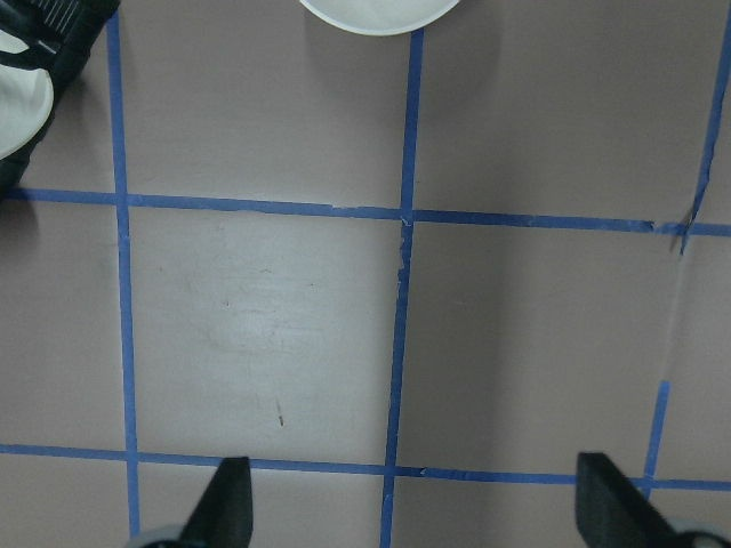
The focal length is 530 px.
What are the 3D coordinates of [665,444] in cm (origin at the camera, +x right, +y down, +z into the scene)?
(27.3, 15.5, 48.6)

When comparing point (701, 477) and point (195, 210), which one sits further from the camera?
point (701, 477)

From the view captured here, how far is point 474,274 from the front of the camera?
45.5cm

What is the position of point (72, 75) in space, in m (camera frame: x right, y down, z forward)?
(-0.232, -0.157, 0.415)

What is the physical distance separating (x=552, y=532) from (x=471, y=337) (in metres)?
0.214

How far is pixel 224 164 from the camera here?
43.9 cm

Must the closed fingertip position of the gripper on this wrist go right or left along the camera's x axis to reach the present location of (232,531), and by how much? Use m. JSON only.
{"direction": "left", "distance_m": 0.045}

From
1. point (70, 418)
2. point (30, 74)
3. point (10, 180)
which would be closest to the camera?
point (30, 74)

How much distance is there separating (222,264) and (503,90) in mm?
274

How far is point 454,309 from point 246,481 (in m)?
0.341

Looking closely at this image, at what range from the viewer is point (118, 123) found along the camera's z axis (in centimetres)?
43.4

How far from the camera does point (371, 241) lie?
17.75 inches

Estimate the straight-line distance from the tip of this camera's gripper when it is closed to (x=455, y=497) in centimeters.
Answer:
37.9

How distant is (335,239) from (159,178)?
155 mm

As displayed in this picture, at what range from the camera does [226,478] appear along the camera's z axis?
131 millimetres

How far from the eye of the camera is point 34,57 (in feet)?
1.292

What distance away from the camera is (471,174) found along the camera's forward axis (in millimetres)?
438

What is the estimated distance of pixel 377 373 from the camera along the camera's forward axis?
0.476 metres

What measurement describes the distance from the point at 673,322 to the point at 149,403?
1.554 ft

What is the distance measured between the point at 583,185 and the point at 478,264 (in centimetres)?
10.7

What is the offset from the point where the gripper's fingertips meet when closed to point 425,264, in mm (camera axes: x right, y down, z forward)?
(36, -68, 294)

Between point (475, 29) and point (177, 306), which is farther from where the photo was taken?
point (177, 306)

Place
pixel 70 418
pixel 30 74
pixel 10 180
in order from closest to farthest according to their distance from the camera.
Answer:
pixel 30 74
pixel 10 180
pixel 70 418

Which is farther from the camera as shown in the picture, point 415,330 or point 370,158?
point 415,330

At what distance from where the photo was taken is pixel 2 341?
47.5 cm

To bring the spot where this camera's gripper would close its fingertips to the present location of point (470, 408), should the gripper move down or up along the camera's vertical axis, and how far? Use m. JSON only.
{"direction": "down", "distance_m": 0.063}

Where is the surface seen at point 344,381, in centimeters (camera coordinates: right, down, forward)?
(-2.2, 9.6, 47.8)
